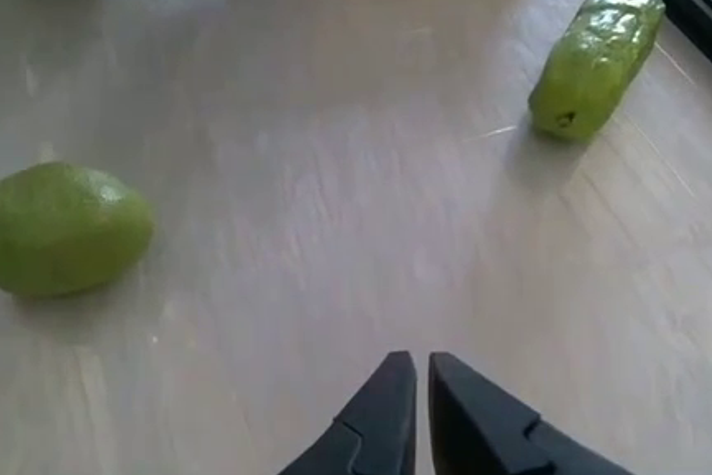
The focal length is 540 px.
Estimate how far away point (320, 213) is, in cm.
23.2
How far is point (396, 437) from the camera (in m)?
0.069
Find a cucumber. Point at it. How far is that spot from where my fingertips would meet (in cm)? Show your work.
Where the fingertips would meet: at (430, 374), depth ≈ 10.9 cm
Cucumber: at (602, 50), depth ≈ 24.8 cm
Forward = object depth - fingertip depth = 24.8 - 10.9 = 13.9 cm
Right of the fingertips ≈ 9.4 cm
Down from the fingertips ≈ -12.7 cm
Total distance = √(forward² + right² + down²) = √(13.9² + 9.4² + (-12.7)²) = 21.0 cm
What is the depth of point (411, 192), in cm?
24.4
